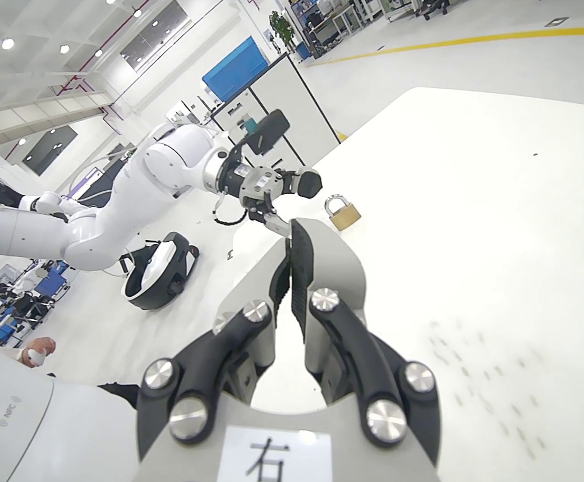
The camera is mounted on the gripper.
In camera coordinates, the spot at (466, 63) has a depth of 214 centimeters.
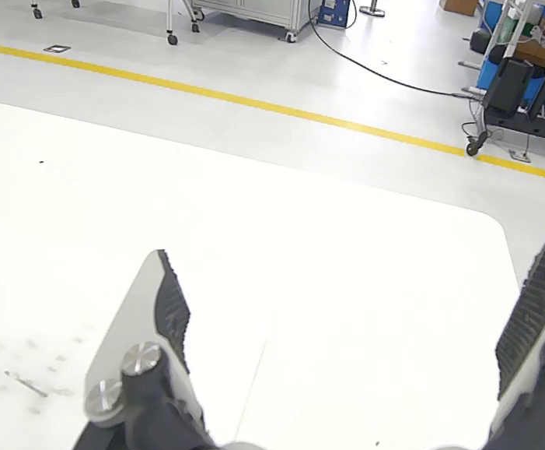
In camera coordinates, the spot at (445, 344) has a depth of 33 centimeters.
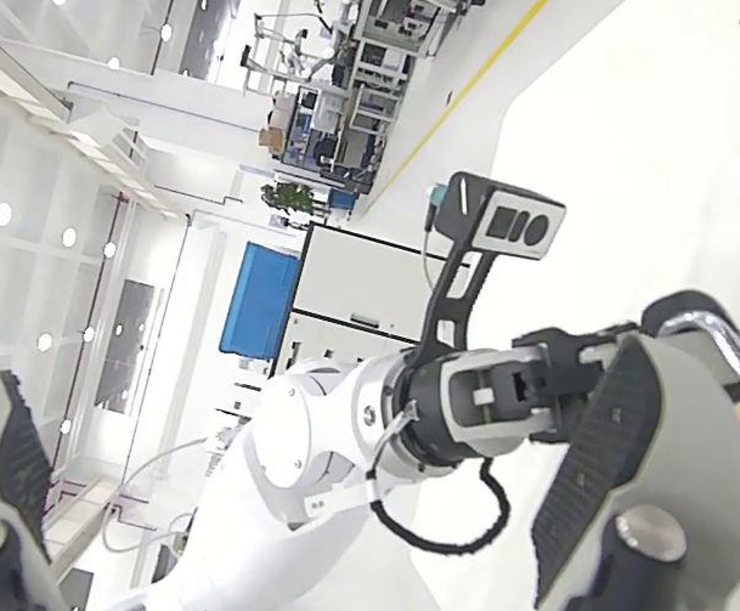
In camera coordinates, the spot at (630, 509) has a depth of 9 centimeters.
